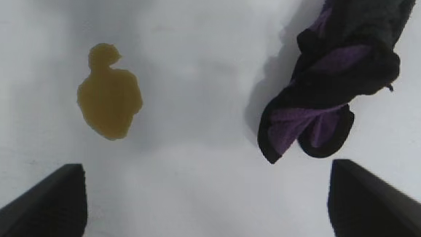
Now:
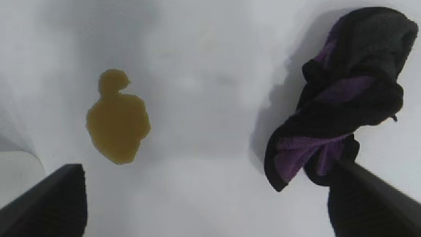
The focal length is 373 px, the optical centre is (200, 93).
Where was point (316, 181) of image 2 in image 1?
[311, 153]
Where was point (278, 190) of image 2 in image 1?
[272, 162]
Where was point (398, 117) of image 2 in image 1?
[395, 86]
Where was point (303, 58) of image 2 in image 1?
[298, 28]
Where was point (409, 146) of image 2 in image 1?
[405, 117]
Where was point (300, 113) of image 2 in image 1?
[294, 84]
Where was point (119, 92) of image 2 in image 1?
[110, 67]
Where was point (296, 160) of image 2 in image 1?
[290, 132]
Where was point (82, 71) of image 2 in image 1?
[71, 45]
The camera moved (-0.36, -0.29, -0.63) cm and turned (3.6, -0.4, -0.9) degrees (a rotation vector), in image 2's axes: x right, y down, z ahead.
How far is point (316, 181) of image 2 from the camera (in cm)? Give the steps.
Same point in image 1: (311, 153)
Lens distortion: small
Without the rotation = (311, 153) rotated by (-3.6, 0.4, 0.9) degrees = (314, 179)
Shift in x = 314 - 316 = -2 px, too small to triangulate
Estimated depth ≈ 27.2 cm
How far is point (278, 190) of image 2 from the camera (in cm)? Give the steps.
Same point in image 1: (272, 162)
Lens distortion: small
Without the rotation = (272, 162) rotated by (-3.6, 0.4, 0.9) degrees = (274, 188)
Shift in x = 274 - 278 = -4 px, too small to triangulate
Estimated depth ≈ 25.6 cm
